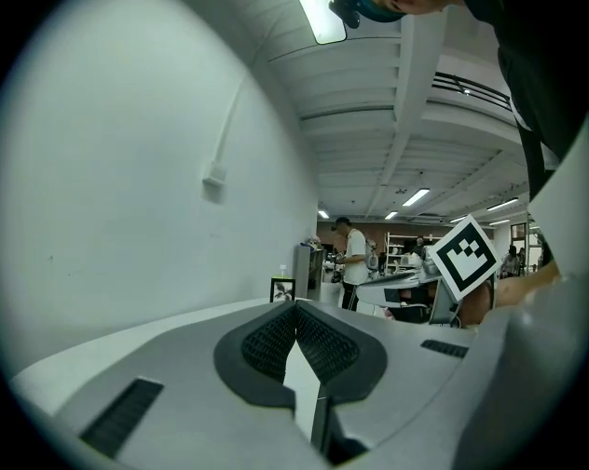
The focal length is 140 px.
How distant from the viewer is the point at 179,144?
15.37 inches

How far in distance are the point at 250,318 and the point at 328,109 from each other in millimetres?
2028

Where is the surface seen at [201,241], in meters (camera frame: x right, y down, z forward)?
(-0.397, 0.029, 0.541)

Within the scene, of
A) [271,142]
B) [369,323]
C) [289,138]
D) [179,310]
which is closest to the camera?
[369,323]

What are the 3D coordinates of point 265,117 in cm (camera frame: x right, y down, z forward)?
(-22.0, -87.8, 85.9)

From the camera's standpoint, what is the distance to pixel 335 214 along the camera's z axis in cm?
449.7

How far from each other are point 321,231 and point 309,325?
4.837 metres

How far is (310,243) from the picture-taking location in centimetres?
179.4

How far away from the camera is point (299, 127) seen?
1515 mm

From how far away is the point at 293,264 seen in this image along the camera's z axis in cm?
149.4

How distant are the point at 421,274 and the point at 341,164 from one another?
290.0 cm

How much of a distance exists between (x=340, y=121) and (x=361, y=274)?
1870 millimetres

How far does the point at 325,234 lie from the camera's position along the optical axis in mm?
4793

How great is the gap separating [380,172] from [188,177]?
10.646ft

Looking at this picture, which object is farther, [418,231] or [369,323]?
[418,231]

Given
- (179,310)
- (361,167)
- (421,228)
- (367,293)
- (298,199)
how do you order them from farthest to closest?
(421,228) > (361,167) > (298,199) > (179,310) > (367,293)

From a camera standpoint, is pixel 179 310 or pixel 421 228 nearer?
pixel 179 310

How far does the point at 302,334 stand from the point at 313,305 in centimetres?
2.5

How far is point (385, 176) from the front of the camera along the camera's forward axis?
2442mm

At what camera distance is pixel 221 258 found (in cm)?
64.2

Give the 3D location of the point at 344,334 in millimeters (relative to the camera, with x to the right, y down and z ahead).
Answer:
(26, 52, 62)

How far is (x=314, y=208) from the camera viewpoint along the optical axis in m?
2.244

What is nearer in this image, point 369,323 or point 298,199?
point 369,323
